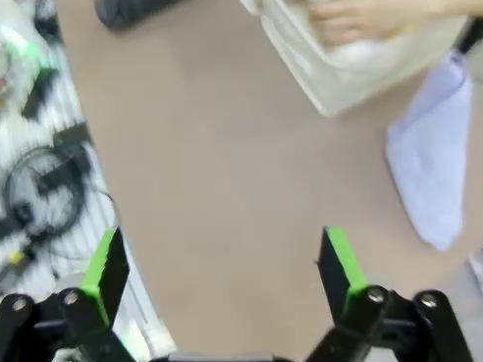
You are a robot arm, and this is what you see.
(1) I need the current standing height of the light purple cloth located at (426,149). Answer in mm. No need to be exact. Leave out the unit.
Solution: 185
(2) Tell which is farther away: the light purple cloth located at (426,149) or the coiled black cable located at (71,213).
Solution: coiled black cable
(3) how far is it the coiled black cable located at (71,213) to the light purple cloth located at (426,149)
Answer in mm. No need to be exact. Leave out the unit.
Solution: 667
